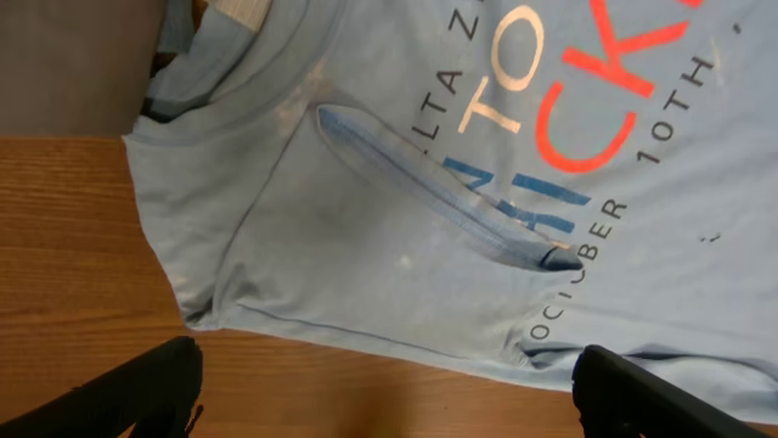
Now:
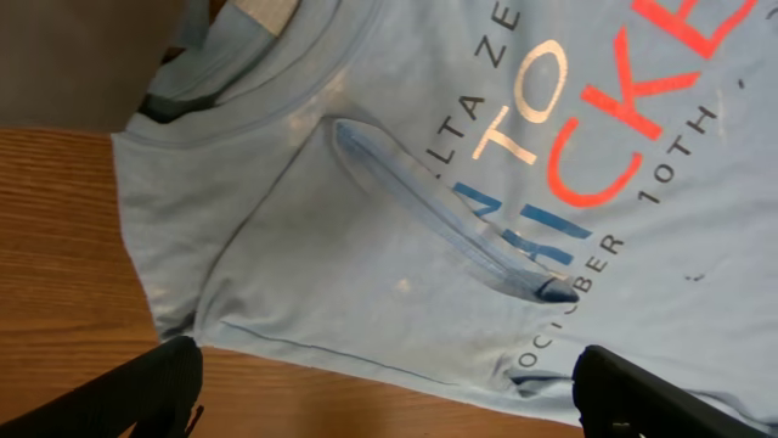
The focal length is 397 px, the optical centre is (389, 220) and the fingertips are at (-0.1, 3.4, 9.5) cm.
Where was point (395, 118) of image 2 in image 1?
[378, 99]
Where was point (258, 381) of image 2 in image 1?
[279, 361]
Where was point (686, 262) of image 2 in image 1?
[695, 223]
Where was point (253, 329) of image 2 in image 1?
[268, 310]
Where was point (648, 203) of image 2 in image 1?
[648, 164]
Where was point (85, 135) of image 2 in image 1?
[102, 141]
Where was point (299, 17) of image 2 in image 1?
[275, 11]
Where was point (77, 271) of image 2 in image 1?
[111, 265]
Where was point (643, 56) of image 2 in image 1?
[624, 11]
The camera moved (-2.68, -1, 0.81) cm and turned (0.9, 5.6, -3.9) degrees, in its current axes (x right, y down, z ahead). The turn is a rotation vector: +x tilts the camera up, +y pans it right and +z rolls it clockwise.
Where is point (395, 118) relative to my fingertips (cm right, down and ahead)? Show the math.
Match in image 1: (378, 99)
Lens distortion: small
Without the rotation = (378, 99) rotated by (-0.9, -5.6, 3.9) degrees = (347, 103)
Shift in x = 347 - 395 = -48 px
Pixels from centre = 347 - 389 = -42 px
Depth = (focal length * move right - pixels from centre * move ahead) / shift = (397 * (-2.68) - (-42) * 0.81) / (-48) = (-1063.96 - (-34.02)) / (-48) = -1029.94 / (-48) = 21.5 cm
Right of the camera = (x - centre x) * depth / focal length = (395 - 389) * 21.5 / 397 = 0.3 cm
Down from the camera = (y - centre y) * depth / focal length = (118 - 220) * 21.5 / 397 = -5.5 cm
From the fingertips = (right, down, depth) - fingertips = (0.3, -5.5, 21.5) - (-0.1, 3.4, 9.5) = (0.4, -8.9, 12.0) cm
Would closing now pinch that exact spot? no
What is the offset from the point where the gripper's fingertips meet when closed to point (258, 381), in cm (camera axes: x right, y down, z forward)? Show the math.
Match in image 1: (279, 361)
Lens distortion: small
Without the rotation = (279, 361) rotated by (-0.9, -5.6, 3.9) degrees = (225, 364)
Shift in x = 225 - 258 = -33 px
Pixels from centre = 225 - 389 = -164 px
Depth = (focal length * move right - pixels from centre * move ahead) / shift = (397 * (-2.68) - (-164) * 0.81) / (-33) = (-1063.96 - (-132.84)) / (-33) = -931.12 / (-33) = 28.2 cm
Right of the camera ~ -9.4 cm
Down from the camera ~ 11.5 cm
From the fingertips = (right, down, depth) - fingertips = (-9.4, 11.5, 28.2) - (-0.1, 3.4, 9.5) = (-9.3, 8.1, 18.7) cm
Would closing now pinch that exact spot? no
